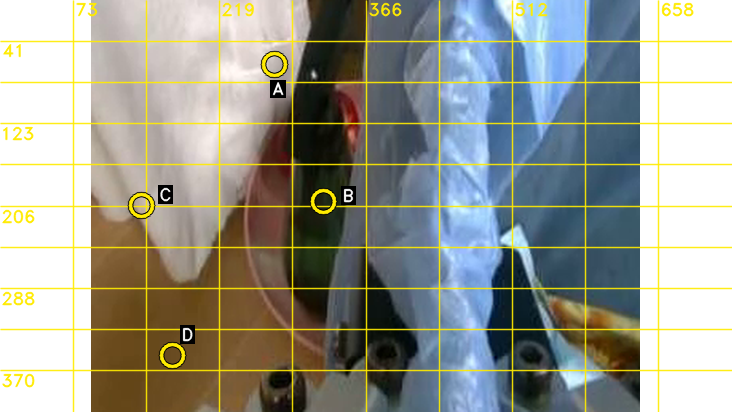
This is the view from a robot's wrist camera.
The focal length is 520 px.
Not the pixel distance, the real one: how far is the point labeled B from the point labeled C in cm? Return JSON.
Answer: {"value_cm": 13.7}
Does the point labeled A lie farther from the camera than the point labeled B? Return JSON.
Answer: {"value": true}
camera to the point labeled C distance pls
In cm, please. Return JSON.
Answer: {"value_cm": 37.6}
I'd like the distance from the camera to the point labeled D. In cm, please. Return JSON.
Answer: {"value_cm": 43.6}
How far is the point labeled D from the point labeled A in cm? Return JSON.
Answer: {"value_cm": 20.1}
